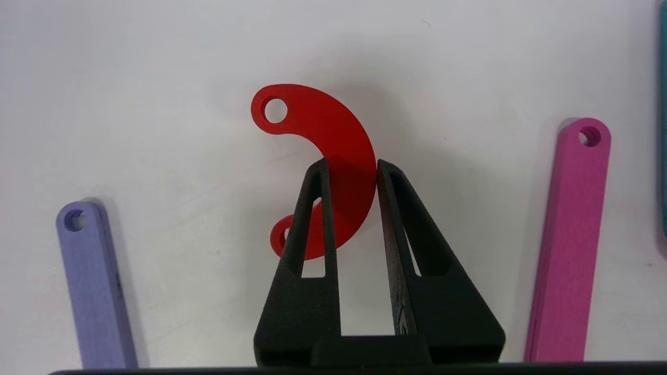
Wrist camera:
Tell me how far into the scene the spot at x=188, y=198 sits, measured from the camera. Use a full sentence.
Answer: The range from the camera to the spot at x=188, y=198 is 6.1 inches.
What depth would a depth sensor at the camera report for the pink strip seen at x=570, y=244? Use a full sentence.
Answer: The distance between the lens and the pink strip seen at x=570, y=244 is 5.4 inches.
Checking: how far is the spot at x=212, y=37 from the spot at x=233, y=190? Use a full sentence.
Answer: Measured point to point, the spot at x=212, y=37 and the spot at x=233, y=190 are 3.2 inches apart.
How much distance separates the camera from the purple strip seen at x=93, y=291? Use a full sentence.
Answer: As far as I can tell, the purple strip seen at x=93, y=291 is 5.7 inches from the camera.
